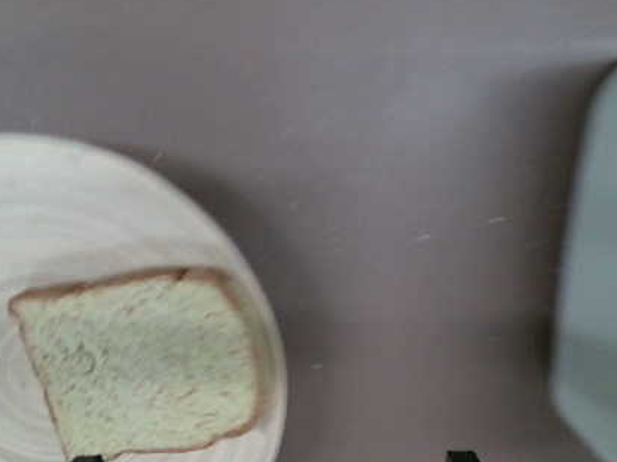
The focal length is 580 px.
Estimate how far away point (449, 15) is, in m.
0.34
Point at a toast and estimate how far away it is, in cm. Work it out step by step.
Position in the image: (147, 363)
Opposite edges: (40, 383), (265, 343)
Size in pixels = sqrt((265 - 40)^2 + (383 - 343)^2) = 229 px
True size ≈ 14.0 cm
Distance = focal length * true size / size in pixels = 580 * 14.0 / 229 = 35.5 cm
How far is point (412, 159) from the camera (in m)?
0.36
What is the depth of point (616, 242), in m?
0.30
